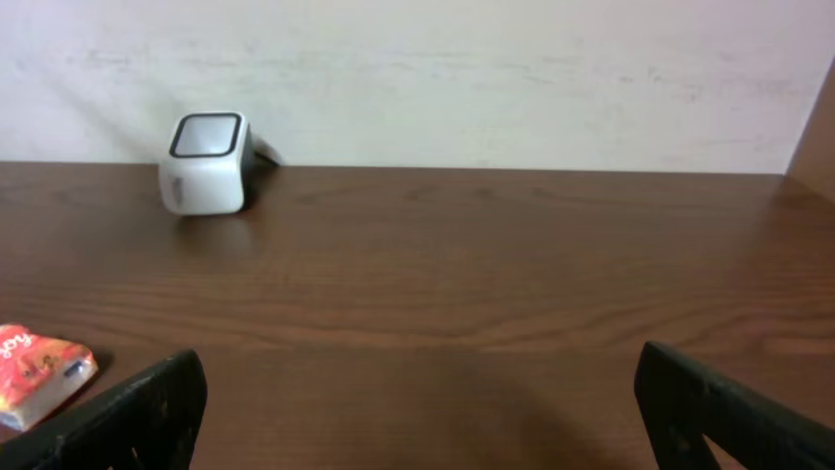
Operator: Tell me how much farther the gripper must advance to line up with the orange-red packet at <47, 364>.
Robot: 0.13 metres
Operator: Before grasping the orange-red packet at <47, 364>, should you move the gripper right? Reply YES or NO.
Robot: NO
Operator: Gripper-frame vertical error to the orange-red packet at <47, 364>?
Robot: down 0.11 metres
